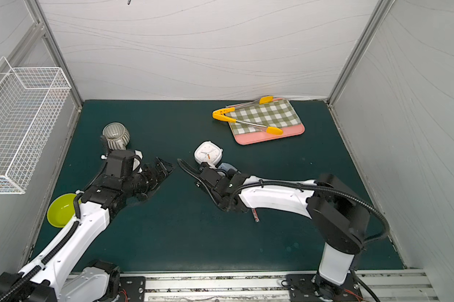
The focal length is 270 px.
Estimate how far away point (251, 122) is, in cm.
115.9
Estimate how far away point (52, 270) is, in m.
0.428
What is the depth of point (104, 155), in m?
0.639
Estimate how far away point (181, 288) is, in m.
0.764
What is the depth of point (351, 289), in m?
0.750
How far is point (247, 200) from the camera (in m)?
0.625
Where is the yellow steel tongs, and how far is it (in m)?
(220, 114), 1.157 m
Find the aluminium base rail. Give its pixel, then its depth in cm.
(411, 287), 77.4 cm
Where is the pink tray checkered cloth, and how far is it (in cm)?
(255, 122), 115.8 cm
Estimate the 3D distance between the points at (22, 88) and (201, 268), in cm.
77.2
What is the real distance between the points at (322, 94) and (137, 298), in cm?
110.9
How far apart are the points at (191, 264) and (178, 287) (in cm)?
7.0
